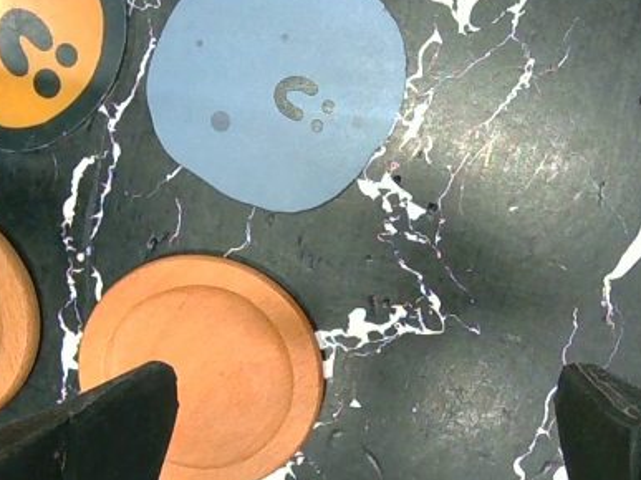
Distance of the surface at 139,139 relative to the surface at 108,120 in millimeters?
13 mm
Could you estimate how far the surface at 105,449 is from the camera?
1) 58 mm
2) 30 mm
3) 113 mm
3
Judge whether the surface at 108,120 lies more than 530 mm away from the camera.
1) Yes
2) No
2
